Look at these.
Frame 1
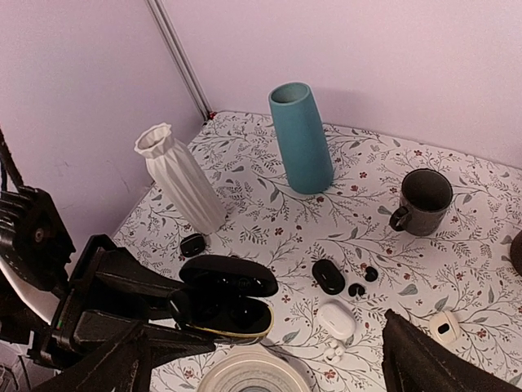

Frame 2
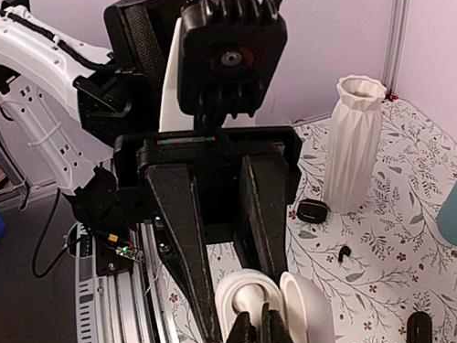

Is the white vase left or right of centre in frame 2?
Right.
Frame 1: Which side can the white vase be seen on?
Left.
